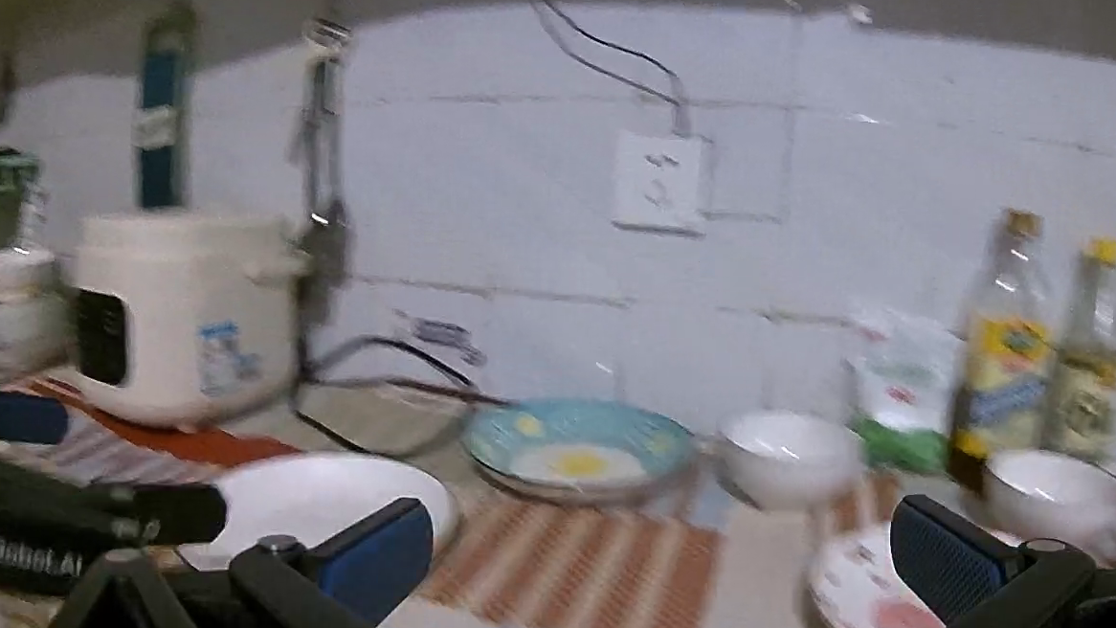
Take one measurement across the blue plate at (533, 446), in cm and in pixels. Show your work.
Physical size: about 19.6 cm
Edge pixels: (466, 448), (695, 448)
Size in pixels = 695 - 466 = 229 px
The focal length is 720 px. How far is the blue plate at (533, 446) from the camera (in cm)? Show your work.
Distance from the camera = focal length * physical size / size in pixels = 720 * 19.6 / 229 = 61.6 cm
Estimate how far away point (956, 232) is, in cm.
64.3
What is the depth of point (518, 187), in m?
0.719
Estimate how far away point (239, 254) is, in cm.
61.1
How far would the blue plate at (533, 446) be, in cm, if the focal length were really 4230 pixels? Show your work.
Distance from the camera = focal length * physical size / size in pixels = 4230 * 19.6 / 229 = 362.0 cm
